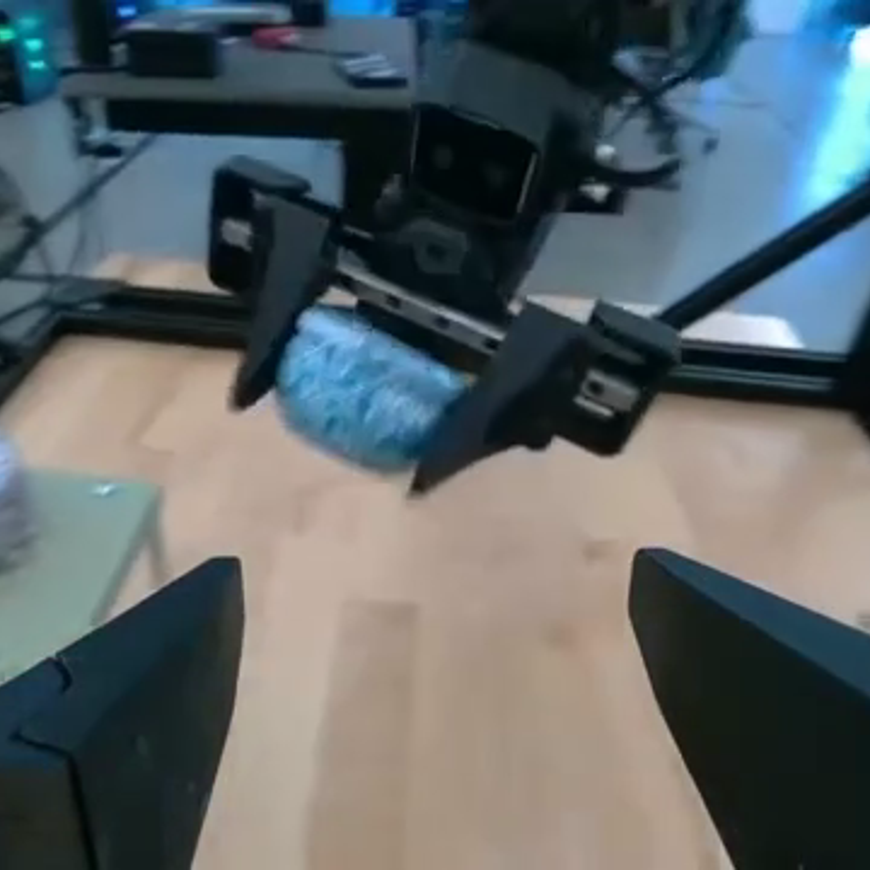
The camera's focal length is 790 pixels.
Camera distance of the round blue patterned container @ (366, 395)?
24.1 cm
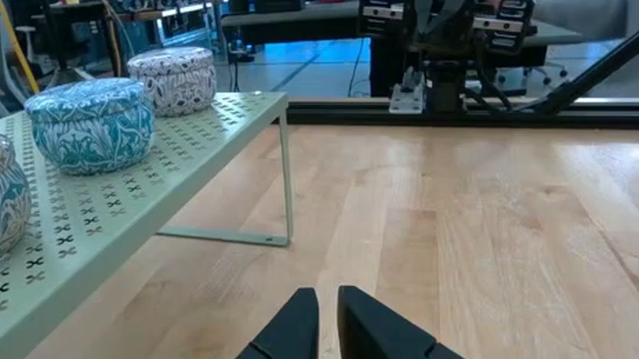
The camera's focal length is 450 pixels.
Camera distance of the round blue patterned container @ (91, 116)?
21.2 cm
